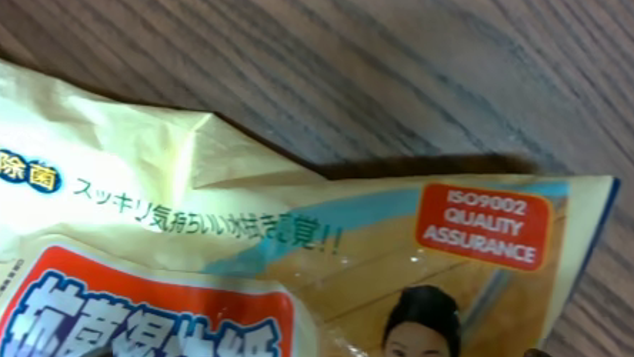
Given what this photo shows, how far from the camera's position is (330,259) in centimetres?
11.2

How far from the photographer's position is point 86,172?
130 mm

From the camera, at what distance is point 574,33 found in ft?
0.472

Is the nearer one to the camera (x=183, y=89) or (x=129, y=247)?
(x=129, y=247)

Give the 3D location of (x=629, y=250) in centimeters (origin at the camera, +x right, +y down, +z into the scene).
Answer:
(10.1, 2.3, 14.8)

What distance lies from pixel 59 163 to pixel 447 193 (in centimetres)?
10.5

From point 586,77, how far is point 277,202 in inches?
4.06

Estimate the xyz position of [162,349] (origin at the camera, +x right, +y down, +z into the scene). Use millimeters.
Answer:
(-38, 42, 111)

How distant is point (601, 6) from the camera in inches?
5.60

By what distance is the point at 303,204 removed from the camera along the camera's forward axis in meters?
0.118

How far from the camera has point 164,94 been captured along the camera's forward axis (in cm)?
15.6

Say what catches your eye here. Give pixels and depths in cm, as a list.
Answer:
- packet [232, 279]: 11.6 cm

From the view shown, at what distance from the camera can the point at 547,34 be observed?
0.474ft

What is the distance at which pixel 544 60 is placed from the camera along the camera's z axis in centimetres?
14.5

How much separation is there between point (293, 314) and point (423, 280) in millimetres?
32

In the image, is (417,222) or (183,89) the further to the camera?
(183,89)

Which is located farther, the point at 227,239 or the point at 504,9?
the point at 504,9

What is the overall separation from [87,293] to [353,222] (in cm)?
7.3
